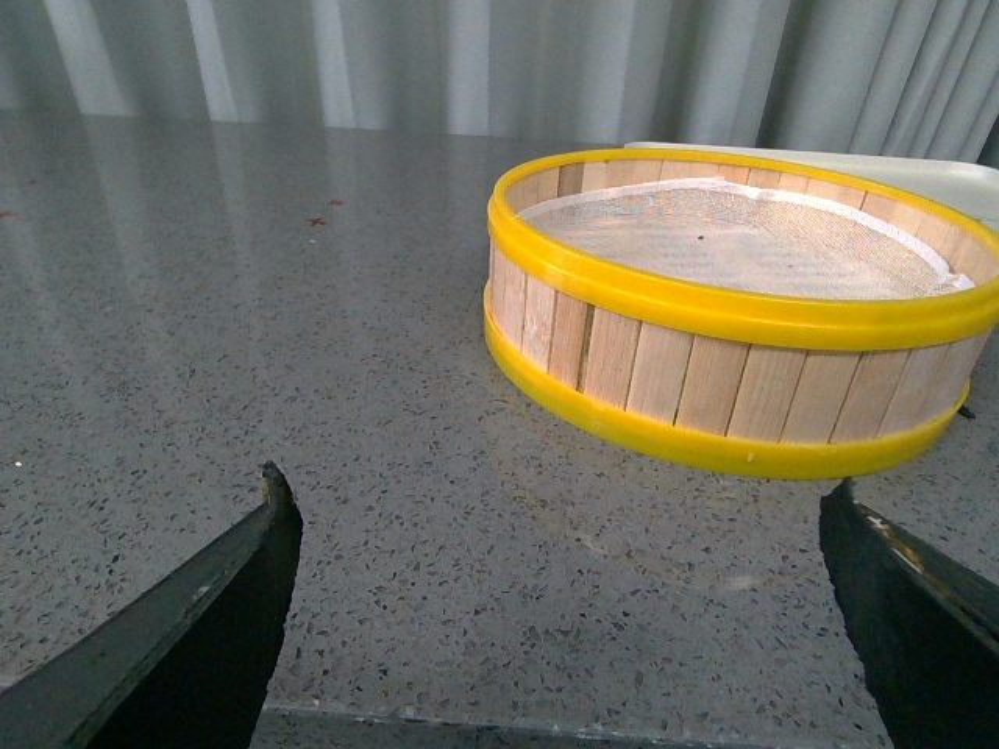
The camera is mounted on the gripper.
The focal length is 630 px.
Measured at the fingertips, my distance to the yellow-rimmed steamer basket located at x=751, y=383 is 12.8 cm.
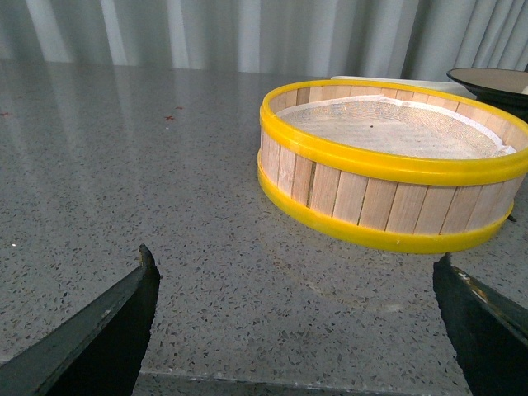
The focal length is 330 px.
Measured at the fingertips, my distance to the yellow-rimmed steamer basket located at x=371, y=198 is 12.4 cm.
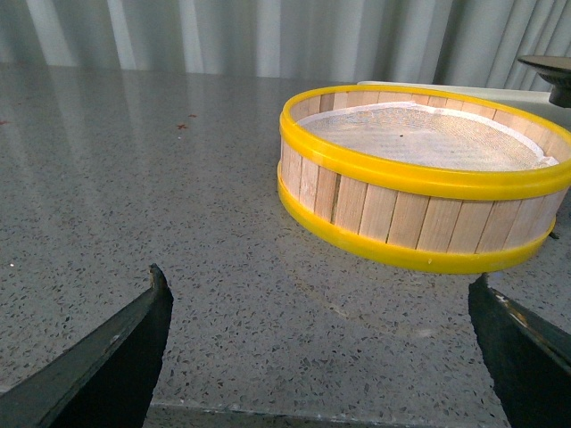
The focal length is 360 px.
Measured at the fingertips, my distance to the yellow-rimmed steamer basket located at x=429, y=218 is 12.8 cm.
